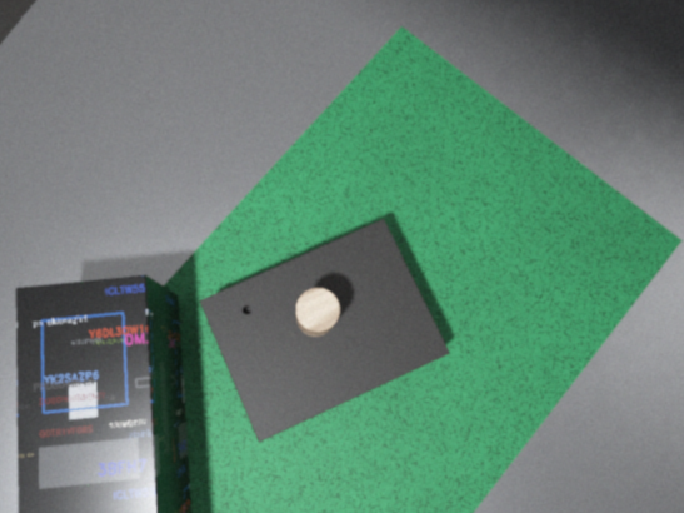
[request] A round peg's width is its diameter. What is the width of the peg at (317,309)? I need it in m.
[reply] 0.023 meters
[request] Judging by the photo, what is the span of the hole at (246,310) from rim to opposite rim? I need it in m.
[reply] 0.006 meters
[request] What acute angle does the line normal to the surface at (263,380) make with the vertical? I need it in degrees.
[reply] 0°
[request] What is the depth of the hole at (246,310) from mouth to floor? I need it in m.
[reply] 0.010 meters
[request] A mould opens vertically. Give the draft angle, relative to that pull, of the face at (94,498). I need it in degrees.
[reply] 90°
